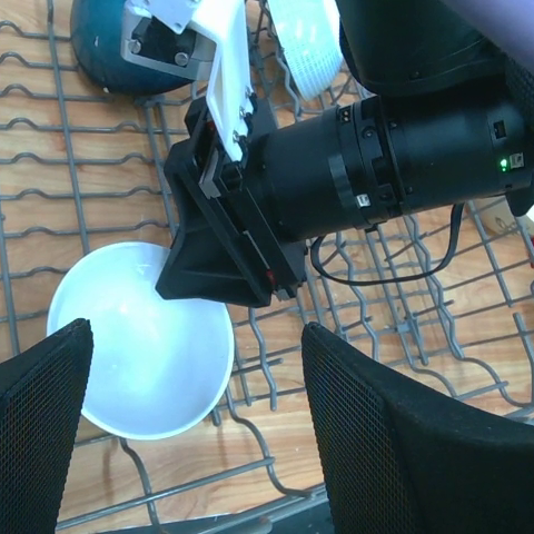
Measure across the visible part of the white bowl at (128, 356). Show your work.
Physical size ≈ 11.5 cm
Opposite edges: (103, 246), (185, 430)
Size in the image = sqrt((185 - 103)^2 + (430 - 246)^2) = 201 px
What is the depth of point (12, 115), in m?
0.362
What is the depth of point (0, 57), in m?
0.367
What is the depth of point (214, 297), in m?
0.288
